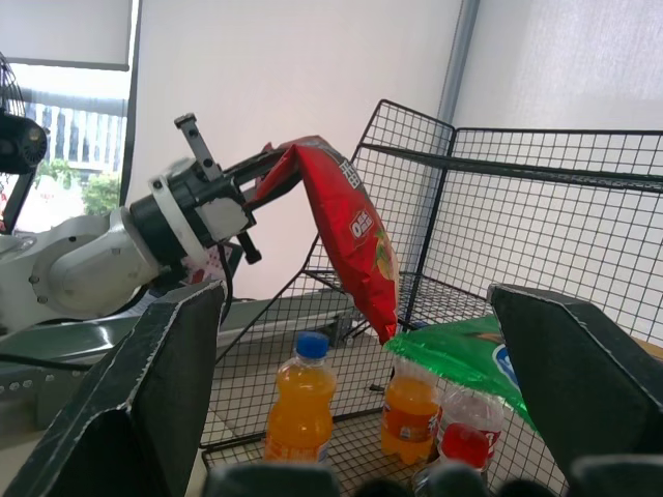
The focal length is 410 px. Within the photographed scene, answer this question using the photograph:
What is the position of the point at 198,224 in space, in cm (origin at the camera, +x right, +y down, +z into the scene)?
(-7.9, -1.5, 25.5)

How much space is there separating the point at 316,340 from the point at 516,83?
0.697m

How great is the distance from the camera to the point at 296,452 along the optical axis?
0.357 metres

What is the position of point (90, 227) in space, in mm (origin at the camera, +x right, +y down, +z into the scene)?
(-141, -12, 245)

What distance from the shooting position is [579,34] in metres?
0.711

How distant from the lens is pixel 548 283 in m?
0.703

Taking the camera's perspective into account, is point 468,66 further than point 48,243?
Yes

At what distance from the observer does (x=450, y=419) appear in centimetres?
39.5

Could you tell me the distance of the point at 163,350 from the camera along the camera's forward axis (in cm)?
6.7

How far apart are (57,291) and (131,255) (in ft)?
0.157

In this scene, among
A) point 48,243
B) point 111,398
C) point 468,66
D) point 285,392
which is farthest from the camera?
point 468,66

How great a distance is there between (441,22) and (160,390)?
98.5cm

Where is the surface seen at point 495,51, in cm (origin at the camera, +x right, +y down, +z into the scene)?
(34.5, -40.0, 82.7)

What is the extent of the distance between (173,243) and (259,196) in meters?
0.062

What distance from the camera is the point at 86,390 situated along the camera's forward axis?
0.060 meters

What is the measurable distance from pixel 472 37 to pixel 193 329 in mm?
978

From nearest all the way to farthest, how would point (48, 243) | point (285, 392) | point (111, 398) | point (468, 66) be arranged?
point (111, 398)
point (48, 243)
point (285, 392)
point (468, 66)

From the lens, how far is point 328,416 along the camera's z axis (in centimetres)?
37.0

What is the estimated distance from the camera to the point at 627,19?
65.8cm

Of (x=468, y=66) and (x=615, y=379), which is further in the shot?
(x=468, y=66)

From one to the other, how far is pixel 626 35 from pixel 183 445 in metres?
0.865

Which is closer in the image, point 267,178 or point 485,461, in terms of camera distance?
point 267,178

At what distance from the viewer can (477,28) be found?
2.839 feet
